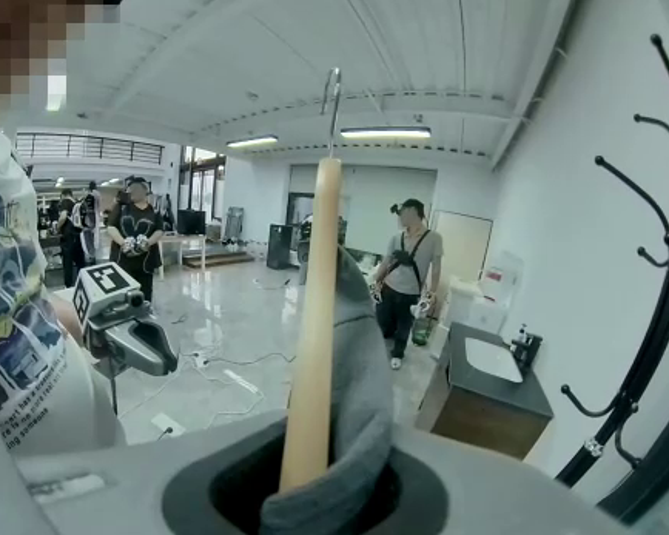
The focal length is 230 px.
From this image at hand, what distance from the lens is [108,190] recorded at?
403.2 centimetres

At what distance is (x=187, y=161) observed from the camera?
4.97 m

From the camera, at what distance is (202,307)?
2.69 metres

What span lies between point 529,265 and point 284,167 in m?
4.98

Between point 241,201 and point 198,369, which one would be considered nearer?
point 198,369

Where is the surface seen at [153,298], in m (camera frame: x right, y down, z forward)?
(-2.493, 0.385, 2.659)

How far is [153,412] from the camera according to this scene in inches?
42.53

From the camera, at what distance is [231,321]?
2.50 m

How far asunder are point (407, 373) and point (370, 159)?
398.4 centimetres

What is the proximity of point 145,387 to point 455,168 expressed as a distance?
5.18 m

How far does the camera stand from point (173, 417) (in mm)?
1100

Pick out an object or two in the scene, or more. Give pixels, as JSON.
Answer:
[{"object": "metal hook", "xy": [330, 99]}, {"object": "coat rack", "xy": [668, 264]}]

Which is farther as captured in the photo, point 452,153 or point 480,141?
point 452,153

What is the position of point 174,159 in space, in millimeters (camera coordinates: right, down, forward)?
(-3898, -2785, 4836)

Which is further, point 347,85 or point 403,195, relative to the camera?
point 403,195

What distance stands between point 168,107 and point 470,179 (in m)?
5.16

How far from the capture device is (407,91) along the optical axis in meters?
2.38

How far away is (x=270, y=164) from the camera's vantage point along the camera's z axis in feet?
17.11
